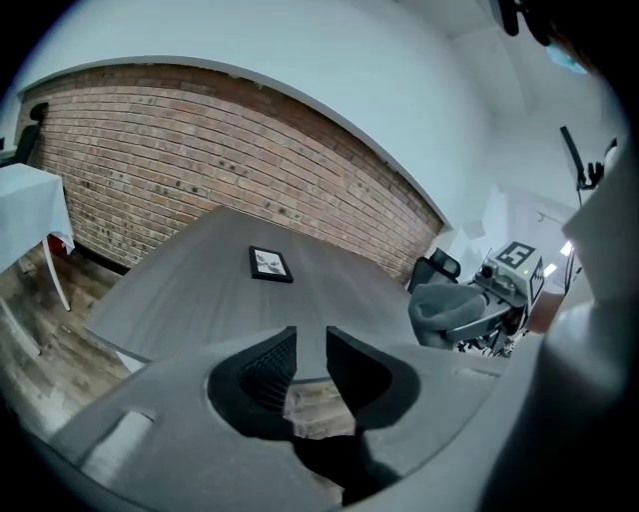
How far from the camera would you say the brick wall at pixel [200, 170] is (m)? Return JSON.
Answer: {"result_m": 0.63}
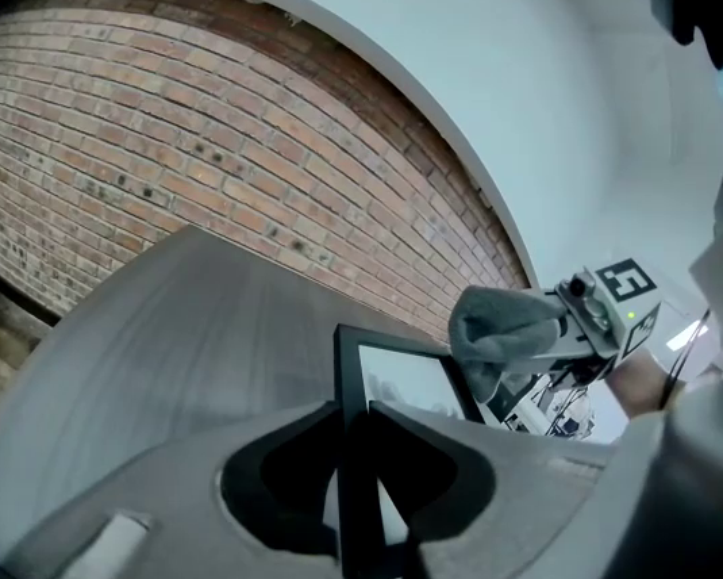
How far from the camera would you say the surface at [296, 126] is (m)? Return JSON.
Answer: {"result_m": 0.50}
